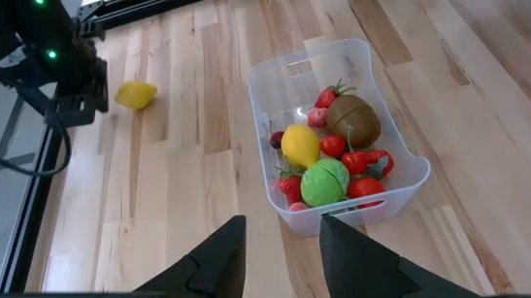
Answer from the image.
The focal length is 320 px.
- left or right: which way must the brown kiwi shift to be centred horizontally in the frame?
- Left
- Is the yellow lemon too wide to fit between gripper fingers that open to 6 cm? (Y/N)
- N
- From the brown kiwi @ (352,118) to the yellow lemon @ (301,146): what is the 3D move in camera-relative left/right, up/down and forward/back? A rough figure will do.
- 5 cm to the left, then 3 cm down, then 1 cm forward
